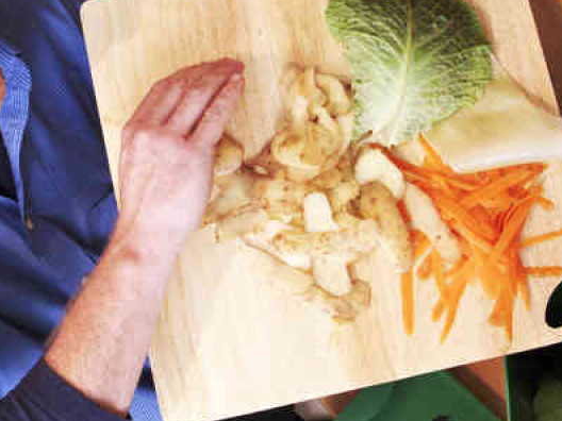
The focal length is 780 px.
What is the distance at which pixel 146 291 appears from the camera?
0.99 m

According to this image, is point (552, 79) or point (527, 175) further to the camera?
point (552, 79)

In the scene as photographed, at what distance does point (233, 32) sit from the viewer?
3.69ft

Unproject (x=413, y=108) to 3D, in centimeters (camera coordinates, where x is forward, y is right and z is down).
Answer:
(103, 17, -13)

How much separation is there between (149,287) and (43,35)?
0.52 metres

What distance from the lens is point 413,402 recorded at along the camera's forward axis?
4.48ft

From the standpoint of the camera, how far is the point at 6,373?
122 centimetres

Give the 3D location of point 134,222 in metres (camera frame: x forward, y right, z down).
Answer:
(1.01, -0.19, 0.02)

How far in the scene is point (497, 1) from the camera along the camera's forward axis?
1.09 metres

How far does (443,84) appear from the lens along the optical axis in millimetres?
1031

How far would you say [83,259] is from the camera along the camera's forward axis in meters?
1.27

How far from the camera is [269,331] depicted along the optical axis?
105 cm

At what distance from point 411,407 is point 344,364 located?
0.38m

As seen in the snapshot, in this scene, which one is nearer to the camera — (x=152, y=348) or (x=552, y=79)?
(x=152, y=348)

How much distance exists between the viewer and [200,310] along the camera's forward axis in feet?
3.48

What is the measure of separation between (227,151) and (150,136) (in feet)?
0.35

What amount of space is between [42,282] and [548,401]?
2.56ft

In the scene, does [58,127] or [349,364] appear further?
[58,127]

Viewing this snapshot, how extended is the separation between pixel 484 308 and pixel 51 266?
26.4 inches

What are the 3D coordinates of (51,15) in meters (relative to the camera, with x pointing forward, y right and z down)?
(1.28, -0.38, -0.32)

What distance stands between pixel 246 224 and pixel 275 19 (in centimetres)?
30
